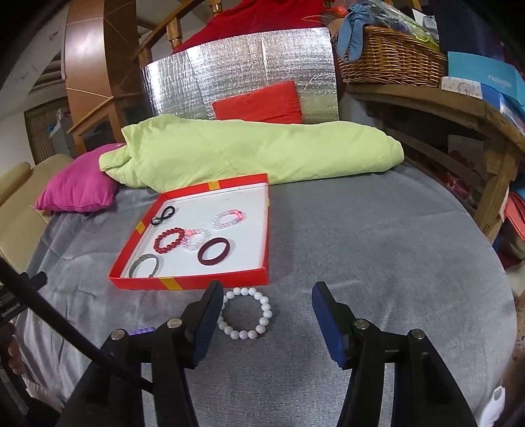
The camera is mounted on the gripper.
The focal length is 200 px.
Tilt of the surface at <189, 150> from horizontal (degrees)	61°
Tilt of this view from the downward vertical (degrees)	57°
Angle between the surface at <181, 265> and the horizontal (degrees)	3°
